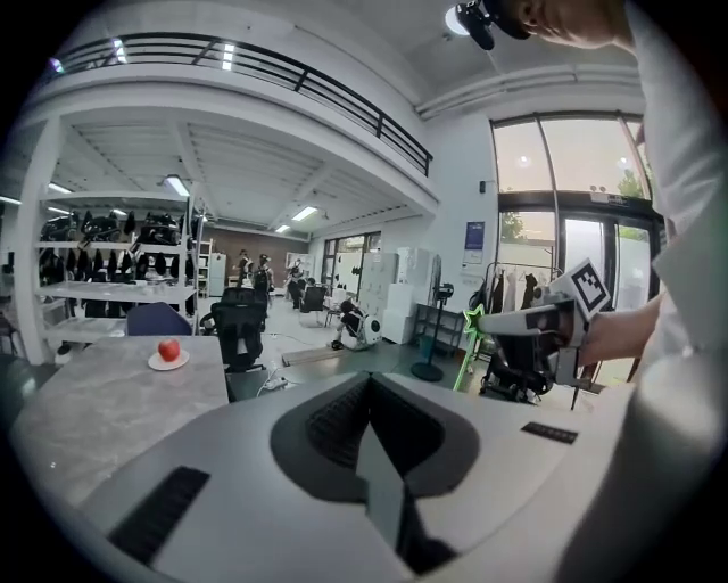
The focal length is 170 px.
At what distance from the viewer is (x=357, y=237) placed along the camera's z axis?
486.8cm

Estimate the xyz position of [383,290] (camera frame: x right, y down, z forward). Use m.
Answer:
(0.319, 0.028, 3.208)

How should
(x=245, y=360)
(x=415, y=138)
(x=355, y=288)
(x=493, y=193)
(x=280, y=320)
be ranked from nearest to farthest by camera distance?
(x=245, y=360) → (x=493, y=193) → (x=415, y=138) → (x=280, y=320) → (x=355, y=288)

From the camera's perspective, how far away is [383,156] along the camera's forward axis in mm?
1850

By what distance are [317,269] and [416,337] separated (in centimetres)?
418.8

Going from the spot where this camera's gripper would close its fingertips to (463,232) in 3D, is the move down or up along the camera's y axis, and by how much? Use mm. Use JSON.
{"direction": "up", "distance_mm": 979}

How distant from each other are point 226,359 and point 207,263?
501.5cm

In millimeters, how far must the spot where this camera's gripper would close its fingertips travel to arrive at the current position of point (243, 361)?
1920

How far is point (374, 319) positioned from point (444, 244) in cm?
175.3

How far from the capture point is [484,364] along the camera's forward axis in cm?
212.0

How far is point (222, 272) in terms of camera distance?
4.62 metres

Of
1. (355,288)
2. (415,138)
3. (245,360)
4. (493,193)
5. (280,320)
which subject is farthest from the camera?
(355,288)

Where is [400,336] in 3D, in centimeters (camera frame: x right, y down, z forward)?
(56.5, 78.3, 277.0)

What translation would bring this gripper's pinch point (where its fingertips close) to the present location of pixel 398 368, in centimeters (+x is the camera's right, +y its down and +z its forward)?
(38.4, 92.4, 188.7)

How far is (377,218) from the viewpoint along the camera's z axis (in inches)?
154.37

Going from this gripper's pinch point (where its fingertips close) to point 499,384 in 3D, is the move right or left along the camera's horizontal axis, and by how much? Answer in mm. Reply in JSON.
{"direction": "right", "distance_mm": 1485}

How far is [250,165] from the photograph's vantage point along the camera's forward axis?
2.05 m

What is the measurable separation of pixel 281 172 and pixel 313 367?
2965 millimetres

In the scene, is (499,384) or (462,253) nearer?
(499,384)

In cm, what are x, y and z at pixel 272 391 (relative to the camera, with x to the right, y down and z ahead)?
(-80.7, 87.1, 123.6)

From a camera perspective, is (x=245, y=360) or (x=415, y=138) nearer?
(x=245, y=360)

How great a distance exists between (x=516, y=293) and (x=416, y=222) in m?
2.16

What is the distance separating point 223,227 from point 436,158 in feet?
20.44

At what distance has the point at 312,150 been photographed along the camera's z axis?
4.855 feet

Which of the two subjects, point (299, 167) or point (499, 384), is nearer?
point (499, 384)

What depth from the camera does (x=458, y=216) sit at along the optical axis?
8.414ft

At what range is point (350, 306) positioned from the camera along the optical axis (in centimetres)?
274.5
